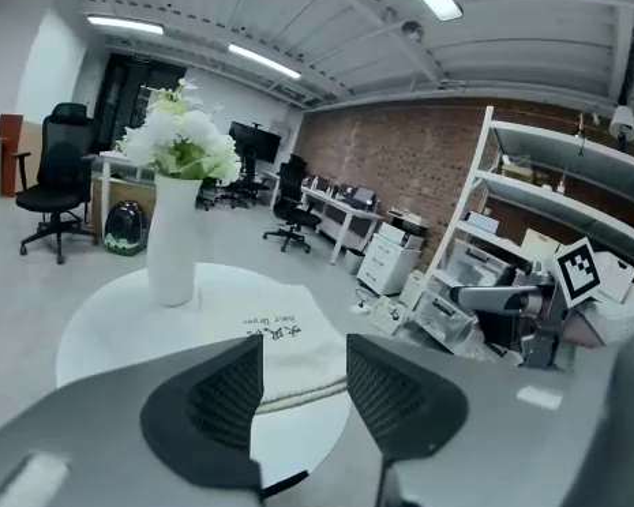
Question: How far from the camera would you say the point at (383, 149) is in meters?
Answer: 2.8 m

Question: What's the depth of the point at (386, 292) in this frame in meters?
Answer: 2.1 m

Question: At what distance from the camera does the point at (252, 277) appear in meters?
Answer: 0.5 m

Question: In this image, is the point at (340, 266) over 3.7 m away from the camera?
Answer: no

Question: Is it the case that the point at (265, 334) lies farther from the camera than the point at (337, 181)?
Answer: no

Question: Could you estimate how far the point at (338, 356) is from the camera in meters?
Answer: 0.3 m

